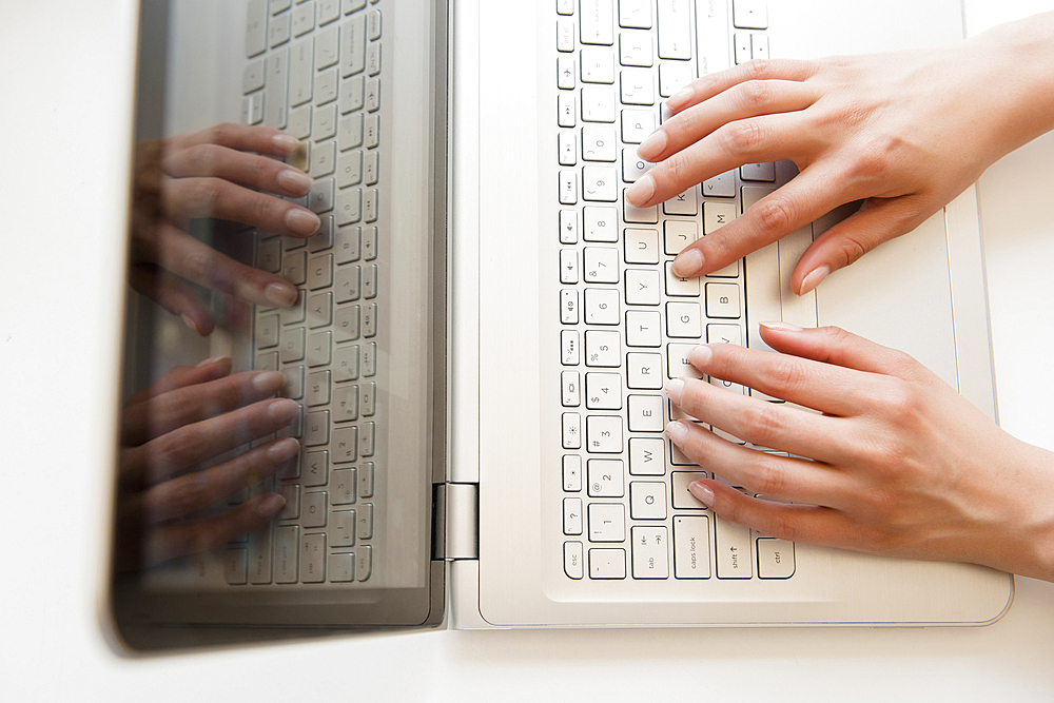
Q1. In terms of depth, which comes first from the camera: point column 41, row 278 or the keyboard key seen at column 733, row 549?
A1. Point column 41, row 278.

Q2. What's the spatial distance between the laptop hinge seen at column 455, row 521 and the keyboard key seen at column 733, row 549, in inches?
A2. Around 5.0 in.

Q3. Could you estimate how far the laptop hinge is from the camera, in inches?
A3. Around 13.3 in.

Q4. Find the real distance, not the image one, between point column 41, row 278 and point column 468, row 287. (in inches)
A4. Around 9.5 in.

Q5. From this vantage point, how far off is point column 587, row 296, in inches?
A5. Around 14.4 in.

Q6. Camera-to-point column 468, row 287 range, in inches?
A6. Around 14.2 in.

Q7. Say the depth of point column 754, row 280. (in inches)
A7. Around 14.7 in.

